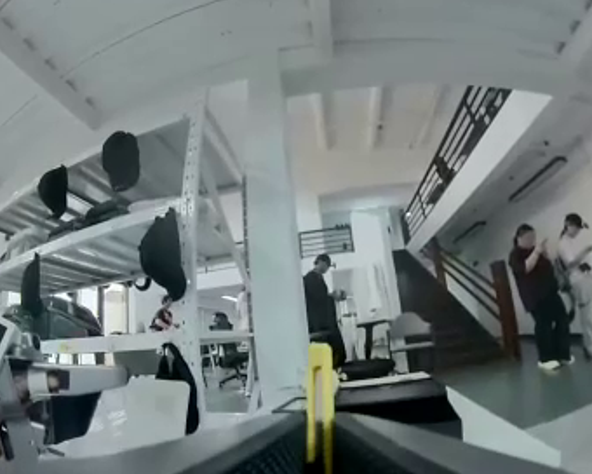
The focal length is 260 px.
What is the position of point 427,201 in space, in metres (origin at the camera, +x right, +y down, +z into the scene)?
(2.857, -0.858, 5.365)

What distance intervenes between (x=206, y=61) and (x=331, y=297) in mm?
2015

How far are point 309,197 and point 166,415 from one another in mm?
6639

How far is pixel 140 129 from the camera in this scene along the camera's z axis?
1.025m

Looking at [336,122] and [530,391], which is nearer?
[530,391]

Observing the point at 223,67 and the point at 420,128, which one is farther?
the point at 420,128

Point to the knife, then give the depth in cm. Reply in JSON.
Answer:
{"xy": [319, 464], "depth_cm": 8.3}

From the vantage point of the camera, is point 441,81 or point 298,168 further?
point 298,168

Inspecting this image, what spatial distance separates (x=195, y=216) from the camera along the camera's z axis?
2.744 feet

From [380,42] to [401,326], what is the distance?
8.765ft

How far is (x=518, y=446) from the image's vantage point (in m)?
0.241

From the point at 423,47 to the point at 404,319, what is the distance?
2570 millimetres

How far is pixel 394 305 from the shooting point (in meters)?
2.860

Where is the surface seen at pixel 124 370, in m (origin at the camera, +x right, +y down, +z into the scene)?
(-0.200, 0.142, 0.249)

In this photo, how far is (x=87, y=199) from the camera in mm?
1383

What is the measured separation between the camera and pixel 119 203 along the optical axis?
3.757ft

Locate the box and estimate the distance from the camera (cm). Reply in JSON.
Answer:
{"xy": [387, 398], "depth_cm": 45.5}

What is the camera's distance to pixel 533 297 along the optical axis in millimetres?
1970

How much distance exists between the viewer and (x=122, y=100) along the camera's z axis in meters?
1.889
